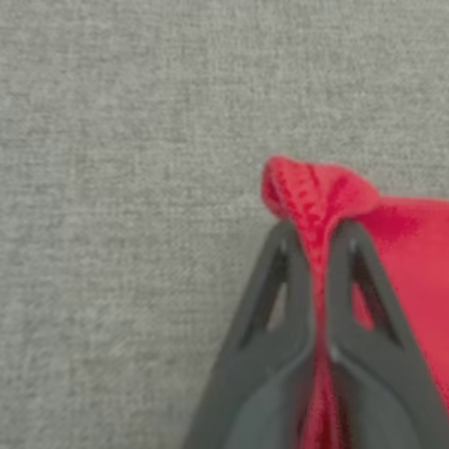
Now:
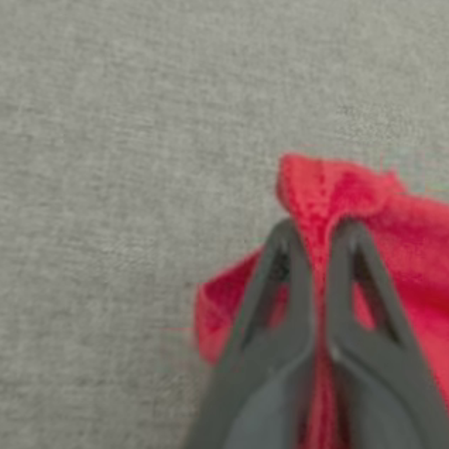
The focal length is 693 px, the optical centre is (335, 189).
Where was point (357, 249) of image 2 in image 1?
on the gripper
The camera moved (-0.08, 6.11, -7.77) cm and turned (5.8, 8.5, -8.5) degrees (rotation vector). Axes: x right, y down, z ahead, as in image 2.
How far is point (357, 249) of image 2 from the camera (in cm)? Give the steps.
Same point in image 1: it moves with the camera, so can't triangulate
Depth ≈ 9.6 cm
